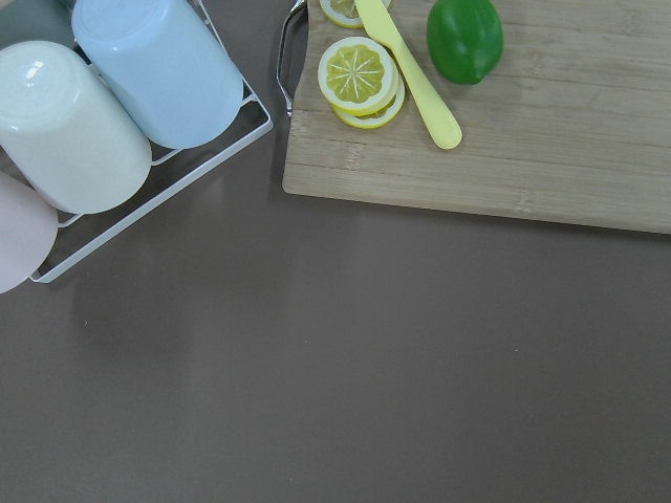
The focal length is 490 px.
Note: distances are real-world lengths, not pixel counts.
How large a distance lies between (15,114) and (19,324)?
0.718 feet

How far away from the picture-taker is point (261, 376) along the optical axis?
0.380 meters

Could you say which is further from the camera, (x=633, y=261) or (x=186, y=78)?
(x=633, y=261)

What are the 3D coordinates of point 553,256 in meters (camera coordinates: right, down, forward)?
(0.169, 0.001, 0.380)

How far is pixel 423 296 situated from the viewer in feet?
1.251

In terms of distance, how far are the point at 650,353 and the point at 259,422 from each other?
0.988 ft

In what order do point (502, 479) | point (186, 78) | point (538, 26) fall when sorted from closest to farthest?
1. point (186, 78)
2. point (502, 479)
3. point (538, 26)

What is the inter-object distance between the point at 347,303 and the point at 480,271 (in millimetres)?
107

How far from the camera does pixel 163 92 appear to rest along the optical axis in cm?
27.6

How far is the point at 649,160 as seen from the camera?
14.74 inches

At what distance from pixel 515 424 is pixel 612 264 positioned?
145 millimetres

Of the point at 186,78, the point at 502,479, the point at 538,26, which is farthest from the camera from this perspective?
the point at 538,26

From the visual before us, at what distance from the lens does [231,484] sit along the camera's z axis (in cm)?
37.0

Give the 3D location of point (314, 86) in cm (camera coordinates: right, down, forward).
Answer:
(-1.8, -13.6, 39.5)

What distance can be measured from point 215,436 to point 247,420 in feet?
0.091

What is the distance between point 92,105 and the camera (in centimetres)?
26.1

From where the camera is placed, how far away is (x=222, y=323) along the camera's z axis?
387mm

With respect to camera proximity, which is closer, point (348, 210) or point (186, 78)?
point (186, 78)

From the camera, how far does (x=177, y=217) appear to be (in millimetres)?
400

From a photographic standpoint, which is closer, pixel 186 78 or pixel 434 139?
pixel 186 78

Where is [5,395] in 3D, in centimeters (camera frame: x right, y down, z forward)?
(-26.4, 11.3, 38.8)

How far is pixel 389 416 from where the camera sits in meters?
0.371

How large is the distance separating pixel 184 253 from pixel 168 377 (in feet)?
0.326
